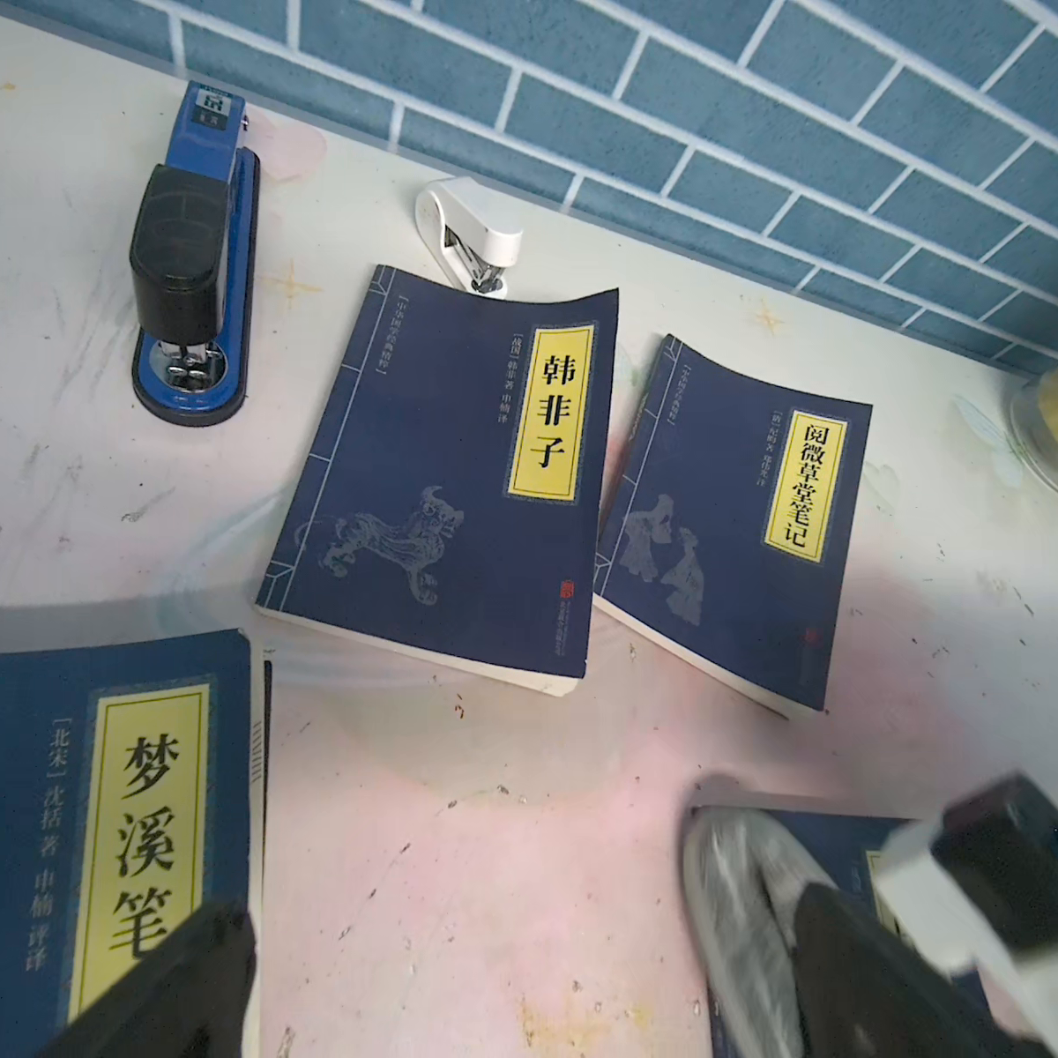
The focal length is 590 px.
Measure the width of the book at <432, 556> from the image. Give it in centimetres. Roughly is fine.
My estimate is 13 cm.
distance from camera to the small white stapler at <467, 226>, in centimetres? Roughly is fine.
30 cm from the camera.
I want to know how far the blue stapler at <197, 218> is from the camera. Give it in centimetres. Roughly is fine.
Approximately 21 cm.
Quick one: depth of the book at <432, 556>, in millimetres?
I'd say 248 mm.
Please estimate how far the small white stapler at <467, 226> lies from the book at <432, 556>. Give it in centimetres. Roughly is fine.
~17 cm
